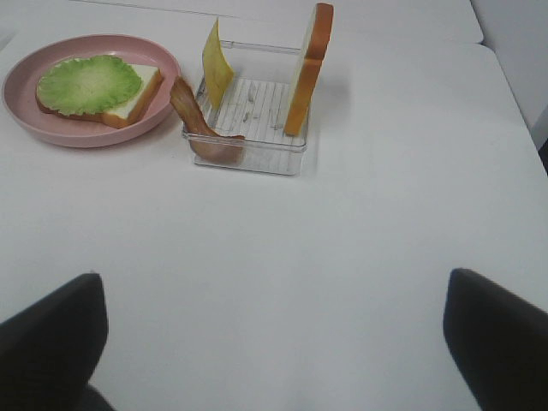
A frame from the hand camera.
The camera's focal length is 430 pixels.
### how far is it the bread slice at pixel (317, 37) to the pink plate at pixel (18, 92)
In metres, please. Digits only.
0.361

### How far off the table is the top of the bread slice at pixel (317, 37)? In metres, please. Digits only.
0.143

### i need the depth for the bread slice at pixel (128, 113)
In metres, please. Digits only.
0.495

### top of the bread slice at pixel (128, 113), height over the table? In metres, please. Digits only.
0.027

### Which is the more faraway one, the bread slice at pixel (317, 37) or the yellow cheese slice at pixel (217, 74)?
yellow cheese slice

